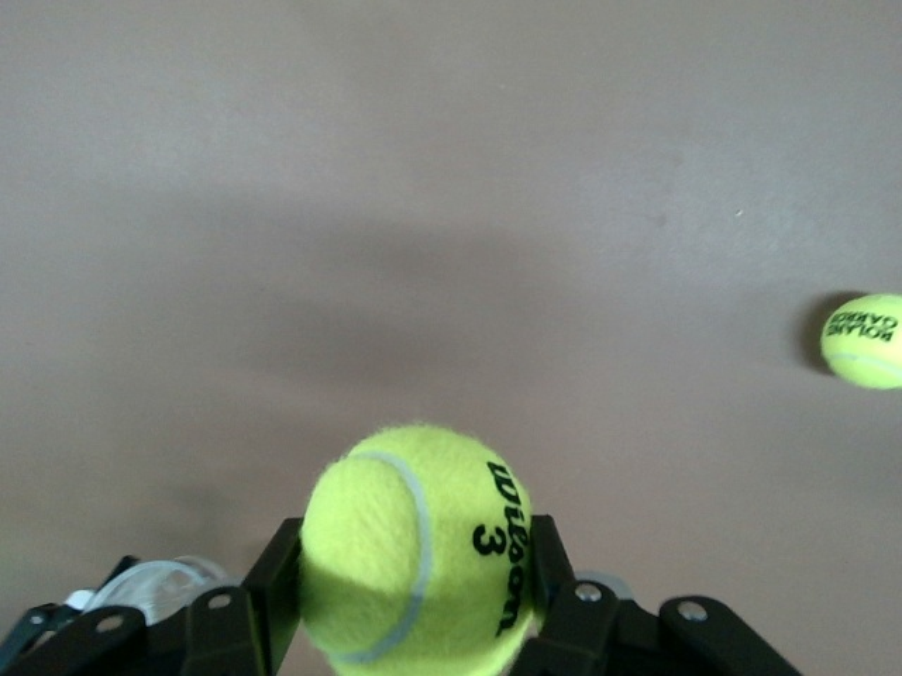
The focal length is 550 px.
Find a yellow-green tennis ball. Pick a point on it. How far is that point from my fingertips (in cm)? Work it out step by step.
Where the fingertips would meet: pixel (418, 538), depth ≈ 16.4 cm
Yellow-green tennis ball: pixel (863, 334), depth ≈ 37.3 cm
Forward = object depth - fingertip depth = 37.3 - 16.4 = 20.9 cm
Right of the fingertips ≈ 29.3 cm
Down from the fingertips ≈ -6.4 cm
Total distance = sqrt(forward^2 + right^2 + down^2) = sqrt(20.9^2 + 29.3^2 + (-6.4)^2) = 36.6 cm
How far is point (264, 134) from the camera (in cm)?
47.9
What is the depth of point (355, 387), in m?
0.510
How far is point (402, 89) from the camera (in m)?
0.450
